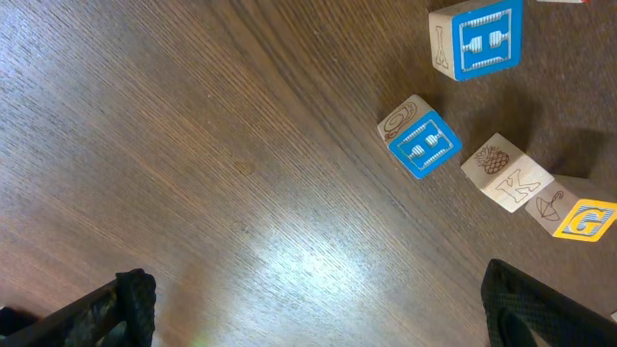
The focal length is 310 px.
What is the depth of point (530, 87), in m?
0.181
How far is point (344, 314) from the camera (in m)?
0.284
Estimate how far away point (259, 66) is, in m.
0.175
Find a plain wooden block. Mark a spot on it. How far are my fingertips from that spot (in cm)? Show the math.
Where the fingertips would meet: pixel (305, 284), depth ≈ 9.5 cm
Plain wooden block: pixel (504, 173), depth ≈ 17.4 cm
Forward = object depth − fingertip depth = 17.4 − 9.5 = 7.9 cm
Right of the fingertips ≈ 11.0 cm
Down from the fingertips ≈ -3.4 cm
Straight-line distance = √(forward² + right² + down²) = √(7.9² + 11.0² + (-3.4)²) = 14.0 cm
